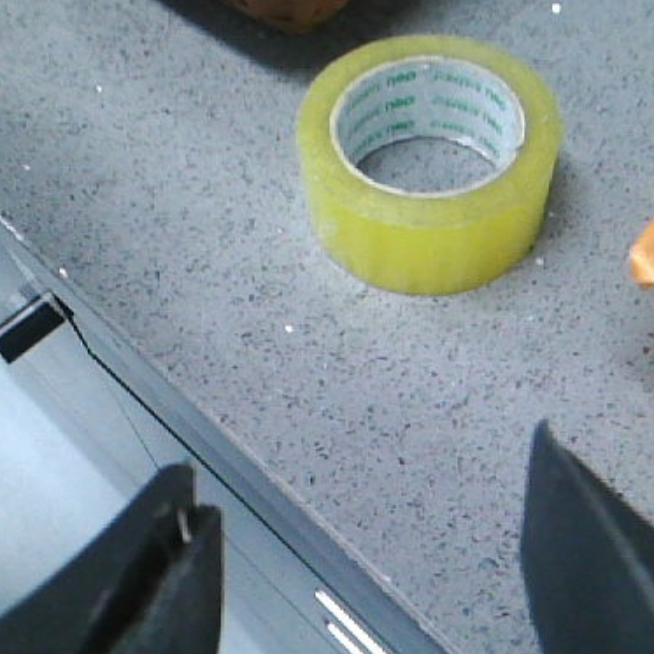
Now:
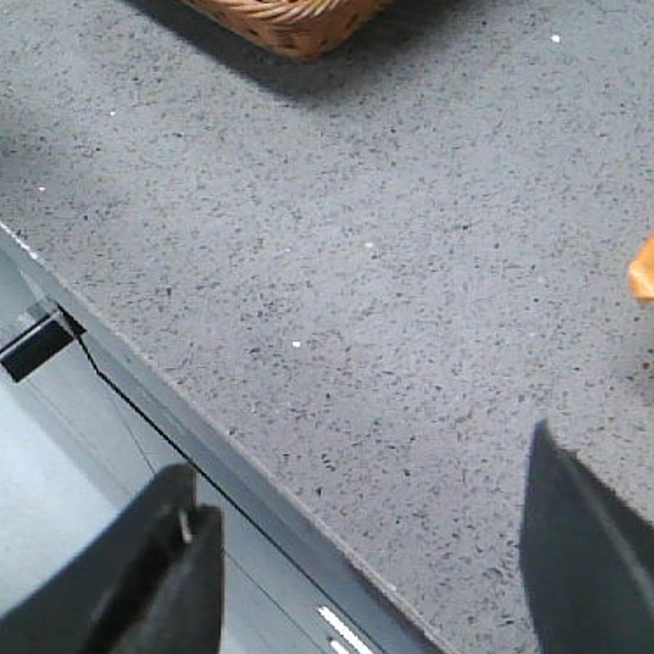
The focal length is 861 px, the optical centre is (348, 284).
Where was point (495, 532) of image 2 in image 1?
[491, 521]
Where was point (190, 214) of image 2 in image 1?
[179, 194]
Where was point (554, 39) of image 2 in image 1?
[555, 9]
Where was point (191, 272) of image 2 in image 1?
[181, 254]
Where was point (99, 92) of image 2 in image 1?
[85, 65]
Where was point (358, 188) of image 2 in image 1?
hidden
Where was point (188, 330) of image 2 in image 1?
[178, 314]
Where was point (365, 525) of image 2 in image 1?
[359, 514]
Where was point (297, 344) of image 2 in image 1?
[289, 328]
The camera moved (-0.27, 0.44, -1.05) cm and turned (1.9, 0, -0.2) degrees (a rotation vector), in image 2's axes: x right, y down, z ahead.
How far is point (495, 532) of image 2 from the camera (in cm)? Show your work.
Same point in image 1: (491, 521)
Lens distortion: small
Without the rotation = (491, 521) rotated by (-1.9, 0, 0.2) degrees = (492, 553)
Disparity in y = 553 - 532 = 21 px
Pixels from centre = 553 - 284 = 269 px
Depth = (focal length * move down - pixels from centre * move ahead) / disparity = (861 * 0.44 - 269 * (-1.05)) / 21 = (378.84 - (-282.45)) / 21 = 661.29 / 21 = 31.5 cm
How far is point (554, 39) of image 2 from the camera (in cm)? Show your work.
Same point in image 1: (555, 9)
Lens distortion: small
Without the rotation = (555, 9) rotated by (-1.9, 0, 0.2) degrees = (554, 41)
Disparity in y = 41 - 39 = 2 px, too small to triangulate
Depth by eye ≈ 48.3 cm
